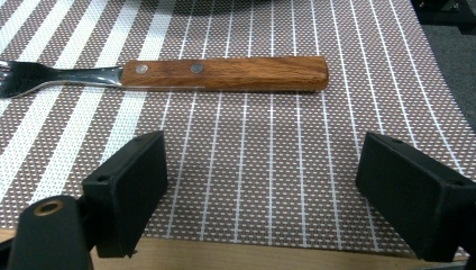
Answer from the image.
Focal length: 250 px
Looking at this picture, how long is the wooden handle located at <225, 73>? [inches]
3.8

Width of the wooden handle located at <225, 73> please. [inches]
0.6

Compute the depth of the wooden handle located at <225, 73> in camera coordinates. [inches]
4.5

